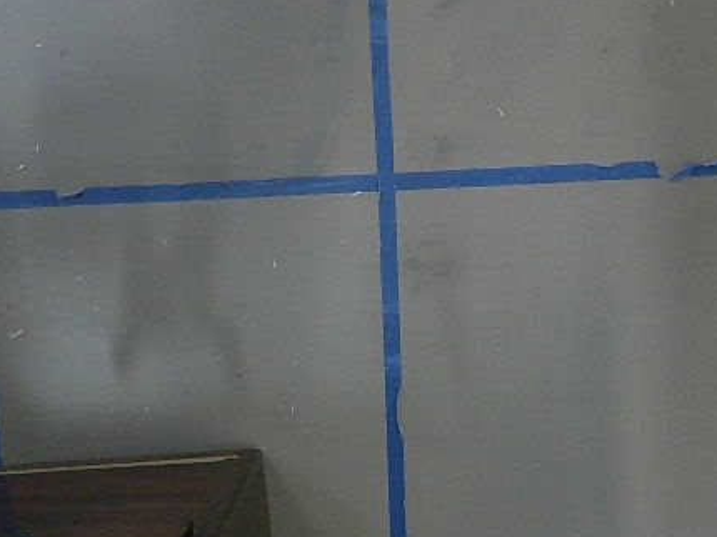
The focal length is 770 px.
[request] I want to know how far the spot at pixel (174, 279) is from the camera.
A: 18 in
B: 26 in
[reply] A: 18 in
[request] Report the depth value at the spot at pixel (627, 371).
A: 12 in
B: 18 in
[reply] B: 18 in
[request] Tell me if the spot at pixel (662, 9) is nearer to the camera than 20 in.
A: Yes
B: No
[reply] A: Yes
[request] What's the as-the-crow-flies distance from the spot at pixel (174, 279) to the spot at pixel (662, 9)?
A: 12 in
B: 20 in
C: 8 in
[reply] A: 12 in
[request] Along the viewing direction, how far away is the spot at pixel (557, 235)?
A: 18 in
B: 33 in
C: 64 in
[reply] A: 18 in
